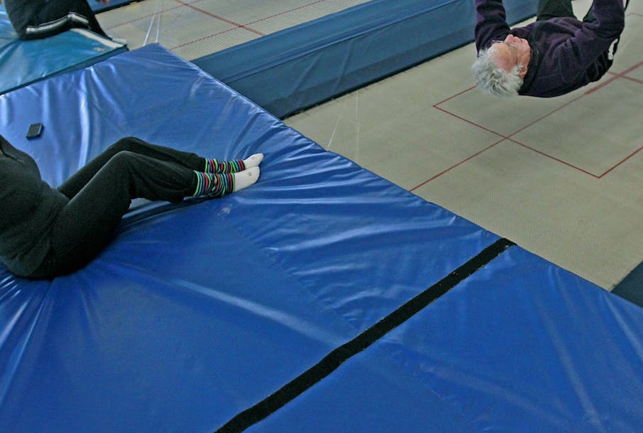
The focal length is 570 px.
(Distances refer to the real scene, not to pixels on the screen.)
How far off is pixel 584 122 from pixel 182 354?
2431mm

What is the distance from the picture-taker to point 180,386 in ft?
5.37

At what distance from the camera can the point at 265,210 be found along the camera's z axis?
2223 millimetres

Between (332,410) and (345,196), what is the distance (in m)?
0.92

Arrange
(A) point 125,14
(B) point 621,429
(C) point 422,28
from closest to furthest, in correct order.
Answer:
(B) point 621,429, (C) point 422,28, (A) point 125,14

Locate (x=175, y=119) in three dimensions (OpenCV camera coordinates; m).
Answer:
(-0.75, -0.50, 2.91)

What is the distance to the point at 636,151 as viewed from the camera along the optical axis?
2787mm

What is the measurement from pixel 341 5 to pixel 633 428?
4074 mm

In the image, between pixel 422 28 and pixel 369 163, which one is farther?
pixel 422 28

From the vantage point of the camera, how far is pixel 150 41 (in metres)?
4.55

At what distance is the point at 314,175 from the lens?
238 centimetres

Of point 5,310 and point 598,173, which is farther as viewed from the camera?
point 598,173

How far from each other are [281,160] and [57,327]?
1114mm

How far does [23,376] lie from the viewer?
169 centimetres

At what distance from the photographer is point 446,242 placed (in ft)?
6.52

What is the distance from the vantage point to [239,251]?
206 cm

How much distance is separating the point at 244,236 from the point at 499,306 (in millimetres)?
926

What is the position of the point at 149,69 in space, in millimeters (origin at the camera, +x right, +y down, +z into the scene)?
(-1040, -891, 3424)

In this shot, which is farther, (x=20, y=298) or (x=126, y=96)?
(x=126, y=96)

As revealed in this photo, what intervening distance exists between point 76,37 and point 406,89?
2.45 metres

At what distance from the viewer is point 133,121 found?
9.58ft

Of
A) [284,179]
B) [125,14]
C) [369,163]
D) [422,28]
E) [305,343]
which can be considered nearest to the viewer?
[305,343]

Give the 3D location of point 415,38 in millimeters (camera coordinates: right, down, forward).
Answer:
(681, -1286, 4056)
